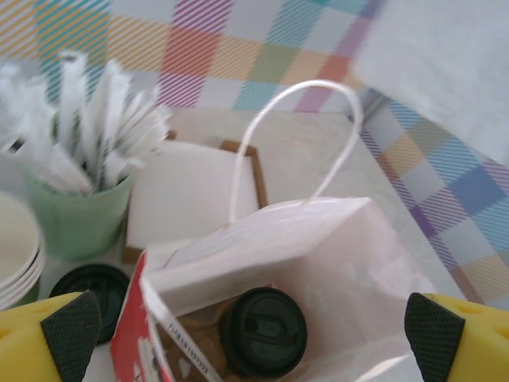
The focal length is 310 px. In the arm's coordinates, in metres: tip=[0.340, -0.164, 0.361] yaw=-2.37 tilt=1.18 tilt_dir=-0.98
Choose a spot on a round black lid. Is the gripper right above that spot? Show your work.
Round black lid: pixel (264, 329)
Where the gripper would land: (167, 374)
Offset right in the picture ≈ 0.113 m
Offset up in the picture ≈ 0.063 m
Picture right, in the arm's axes = (cos(yaw), sin(yaw)) = (cos(-2.37), sin(-2.37)) = (-0.717, -0.697)
Picture up, in the arm's axes = (-sin(yaw), cos(yaw)) = (0.697, -0.717)
Move = offset right × picture right + offset up × picture up = 0.113 × (-0.717, -0.697) + 0.063 × (0.697, -0.717) = (-0.037, -0.124) m
Target = tip + move = (0.340, -0.164) + (-0.037, -0.124) = (0.303, -0.288) m
Distance to move = √((-0.037)² + (-0.124)²) = 0.129 m
Lined up (within 0.02 m)? 0.129 ≥ 0.02, so no
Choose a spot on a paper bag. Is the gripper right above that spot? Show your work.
Paper bag: pixel (331, 252)
Where the gripper would land: (167, 374)
Offset right in the picture ≈ 0.168 m
Offset up in the picture ≈ 0.135 m
Picture right, in the arm's axes = (cos(yaw), sin(yaw)) = (cos(-2.37), sin(-2.37)) = (-0.717, -0.697)
Picture up, in the arm's axes = (-sin(yaw), cos(yaw)) = (0.697, -0.717)
Move = offset right × picture right + offset up × picture up = 0.168 × (-0.717, -0.697) + 0.135 × (0.697, -0.717) = (-0.026, -0.214) m
Target = tip + move = (0.340, -0.164) + (-0.026, -0.214) = (0.314, -0.378) m
Distance to move = √((-0.026)² + (-0.214)²) = 0.216 m
Lined up (within 0.02 m)? 0.216 ≥ 0.02, so no
